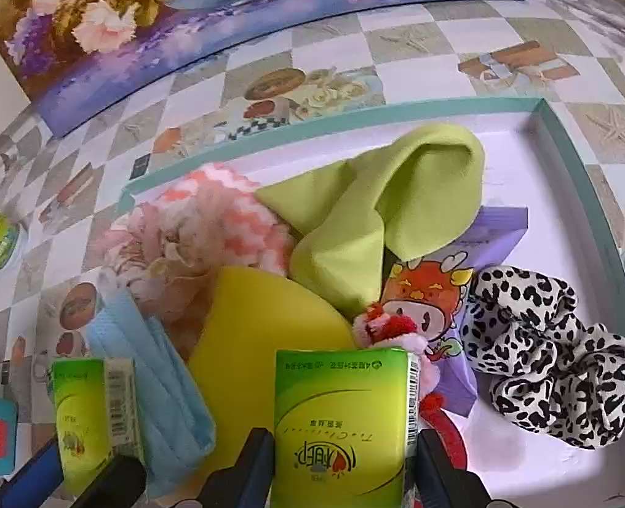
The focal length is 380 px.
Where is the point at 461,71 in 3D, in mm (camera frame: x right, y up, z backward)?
(109, 147, -253)

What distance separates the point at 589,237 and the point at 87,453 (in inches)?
10.14

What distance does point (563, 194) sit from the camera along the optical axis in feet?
0.60

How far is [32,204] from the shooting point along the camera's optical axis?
37.6cm

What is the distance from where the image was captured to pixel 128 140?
34.1 cm

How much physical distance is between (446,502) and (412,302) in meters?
0.09

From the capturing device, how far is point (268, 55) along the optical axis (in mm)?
329

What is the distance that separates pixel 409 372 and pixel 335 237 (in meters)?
0.07

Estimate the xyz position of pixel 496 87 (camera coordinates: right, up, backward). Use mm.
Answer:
(130, 131, -239)

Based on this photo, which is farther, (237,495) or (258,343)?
(258,343)

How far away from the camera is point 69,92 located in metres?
0.38

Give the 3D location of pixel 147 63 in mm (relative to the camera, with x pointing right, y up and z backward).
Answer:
(-187, 228, -365)

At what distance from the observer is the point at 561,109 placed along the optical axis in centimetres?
21.8

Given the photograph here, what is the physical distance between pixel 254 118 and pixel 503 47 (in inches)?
8.42

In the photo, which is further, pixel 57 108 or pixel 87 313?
pixel 57 108

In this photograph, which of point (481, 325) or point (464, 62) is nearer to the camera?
point (481, 325)

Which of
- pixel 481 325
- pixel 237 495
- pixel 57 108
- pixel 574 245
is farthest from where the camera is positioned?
pixel 57 108

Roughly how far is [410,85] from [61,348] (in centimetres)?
33.9

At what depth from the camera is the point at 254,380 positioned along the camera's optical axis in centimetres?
14.7

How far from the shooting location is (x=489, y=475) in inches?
5.40

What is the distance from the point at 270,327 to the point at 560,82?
279mm

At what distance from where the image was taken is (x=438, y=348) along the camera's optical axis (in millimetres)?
136

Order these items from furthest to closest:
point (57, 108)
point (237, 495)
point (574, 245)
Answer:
point (57, 108)
point (574, 245)
point (237, 495)
